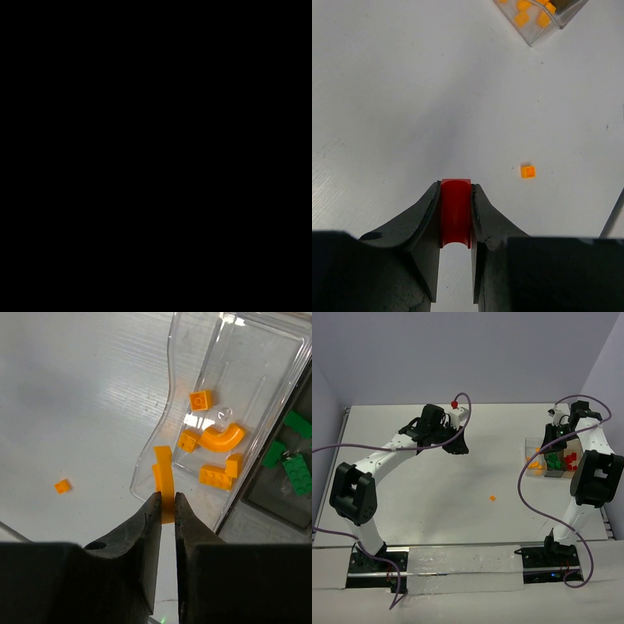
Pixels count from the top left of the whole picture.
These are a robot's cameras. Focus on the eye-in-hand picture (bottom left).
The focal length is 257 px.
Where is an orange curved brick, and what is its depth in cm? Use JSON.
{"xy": [164, 471], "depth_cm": 13.9}
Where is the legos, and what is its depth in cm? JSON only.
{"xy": [221, 437], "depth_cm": 22.5}
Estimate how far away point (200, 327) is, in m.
0.205
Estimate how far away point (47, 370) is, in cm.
29.3
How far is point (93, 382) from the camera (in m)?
0.272
